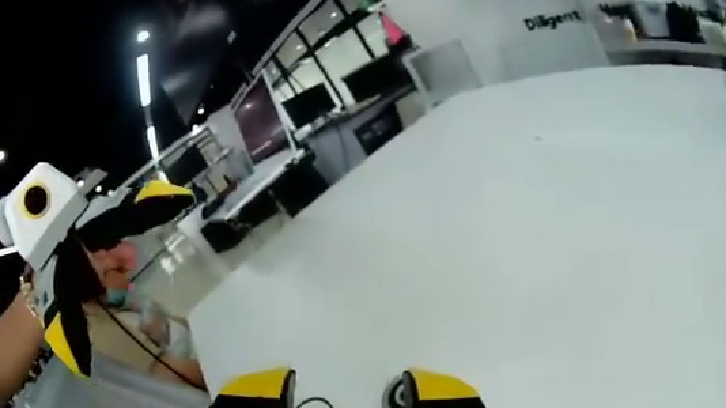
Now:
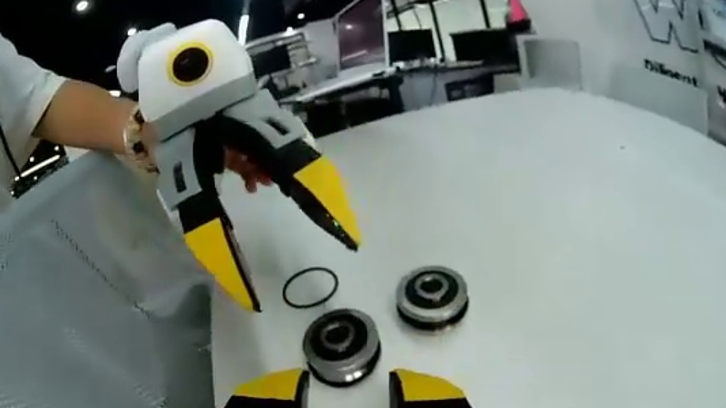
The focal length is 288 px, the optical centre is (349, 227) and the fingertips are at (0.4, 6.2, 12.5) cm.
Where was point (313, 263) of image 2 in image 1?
[305, 394]
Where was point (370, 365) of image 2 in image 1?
out of view
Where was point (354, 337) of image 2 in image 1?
out of view
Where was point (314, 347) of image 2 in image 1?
out of view
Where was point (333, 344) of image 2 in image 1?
out of view
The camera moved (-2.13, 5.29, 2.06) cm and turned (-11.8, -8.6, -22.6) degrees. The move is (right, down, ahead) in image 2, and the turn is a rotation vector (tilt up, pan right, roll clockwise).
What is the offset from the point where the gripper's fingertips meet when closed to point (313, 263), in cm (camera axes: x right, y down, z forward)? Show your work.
In image 1: (305, 394)
Lens distortion: too large to triangulate
Estimated depth ≈ 24.0 cm
Right of the camera = (x − centre x) × depth / focal length = (313 − 349) × 24.0 / 288 = -3.0 cm
Down from the camera = (y − centre y) × depth / focal length = (263 − 227) × 24.0 / 288 = 3.0 cm
From the fingertips = (right, down, depth) − fingertips = (-3.0, 3.0, 24.0) − (0.4, 6.2, 12.5) = (-3.4, -3.2, 11.5) cm
Between the fingers? no
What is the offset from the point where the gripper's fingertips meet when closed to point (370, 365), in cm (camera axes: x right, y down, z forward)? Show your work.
In image 1: out of view, so can't triangulate
Estimated depth ≈ 13.6 cm
Right of the camera ≈ 1.1 cm
Down from the camera ≈ 7.1 cm
From the fingertips = (right, down, depth) − fingertips = (1.1, 7.1, 13.6) − (0.4, 6.2, 12.5) = (0.7, 0.9, 1.1) cm
Between the fingers? maybe
